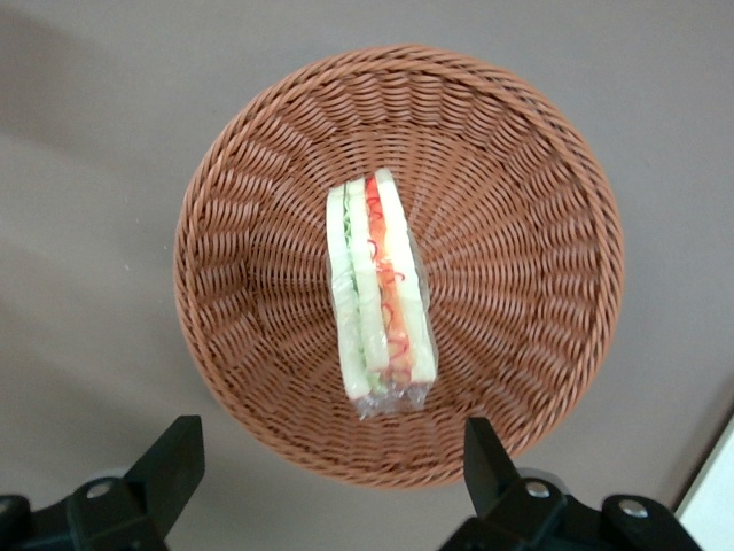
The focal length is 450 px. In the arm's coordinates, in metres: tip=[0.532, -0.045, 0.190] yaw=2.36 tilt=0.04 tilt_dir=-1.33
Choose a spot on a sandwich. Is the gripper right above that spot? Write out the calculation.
Sandwich: at (379, 293)
Spot straight below the gripper: (350, 366)
Offset right in the picture ~ 0.015 m
Offset up in the picture ~ 0.035 m
Picture right, in the arm's axes = (cos(yaw), sin(yaw)) = (cos(2.36), sin(2.36)) = (-0.710, 0.704)
Picture up, in the arm's axes = (-sin(yaw), cos(yaw)) = (-0.704, -0.710)
Move = offset right * picture right + offset up * picture up = 0.015 * (-0.710, 0.704) + 0.035 * (-0.704, -0.710) = (-0.035, -0.014) m
Goal = tip + move = (0.532, -0.045) + (-0.035, -0.014) = (0.497, -0.059) m
Distance to move = sqrt((-0.035)**2 + (-0.014)**2) = 0.038 m
Lined up (within 0.02 m)? 0.038 >= 0.02, so no
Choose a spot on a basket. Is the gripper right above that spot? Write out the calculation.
Basket: at (516, 230)
Spot straight below the gripper: (350, 366)
Offset right in the picture ~ 0.113 m
Offset up in the picture ~ 0.065 m
Picture right, in the arm's axes = (cos(yaw), sin(yaw)) = (cos(2.36), sin(2.36)) = (-0.710, 0.704)
Picture up, in the arm's axes = (-sin(yaw), cos(yaw)) = (-0.704, -0.710)
Move = offset right * picture right + offset up * picture up = 0.113 * (-0.710, 0.704) + 0.065 * (-0.704, -0.710) = (-0.126, 0.033) m
Goal = tip + move = (0.532, -0.045) + (-0.126, 0.033) = (0.406, -0.012) m
Distance to move = sqrt((-0.126)**2 + 0.033**2) = 0.130 m
Lined up (within 0.02 m)? 0.130 >= 0.02, so no
